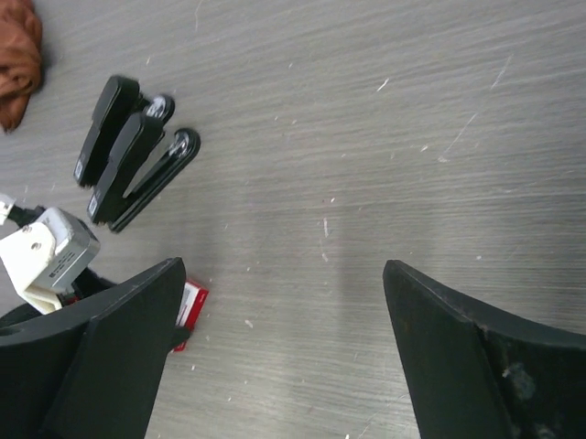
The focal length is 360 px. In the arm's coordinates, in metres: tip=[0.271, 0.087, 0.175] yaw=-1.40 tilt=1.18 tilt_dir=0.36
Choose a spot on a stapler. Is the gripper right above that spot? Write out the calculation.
Stapler: at (121, 100)
Where the gripper would land: (371, 292)
Offset right in the image: about -0.239 m
Offset up in the image: about 0.206 m
Image right, in the arm's axes = (cos(yaw), sin(yaw)) = (cos(-1.40), sin(-1.40)) = (0.170, -0.985)
Image up, in the arm's axes = (-sin(yaw), cos(yaw)) = (0.985, 0.170)
Move = offset right * image right + offset up * image up = -0.239 * (0.170, -0.985) + 0.206 * (0.985, 0.170) = (0.162, 0.270) m
Target = tip + move = (0.271, 0.087) + (0.162, 0.270) = (0.433, 0.357) m
Distance to move = sqrt(0.162^2 + 0.270^2) = 0.315 m
Lined up (within 0.02 m)? 0.315 >= 0.02, so no
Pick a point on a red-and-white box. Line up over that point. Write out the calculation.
Red-and-white box: at (194, 293)
Where the gripper would land: (371, 292)
Offset right in the image: about -0.170 m
Offset up in the image: about 0.003 m
Image right, in the arm's axes = (cos(yaw), sin(yaw)) = (cos(-1.40), sin(-1.40)) = (0.170, -0.985)
Image up, in the arm's axes = (-sin(yaw), cos(yaw)) = (0.985, 0.170)
Move = offset right * image right + offset up * image up = -0.170 * (0.170, -0.985) + 0.003 * (0.985, 0.170) = (-0.026, 0.168) m
Target = tip + move = (0.271, 0.087) + (-0.026, 0.168) = (0.245, 0.255) m
Distance to move = sqrt((-0.026)^2 + 0.168^2) = 0.170 m
Already lined up (within 0.02 m)? 0.170 >= 0.02, so no
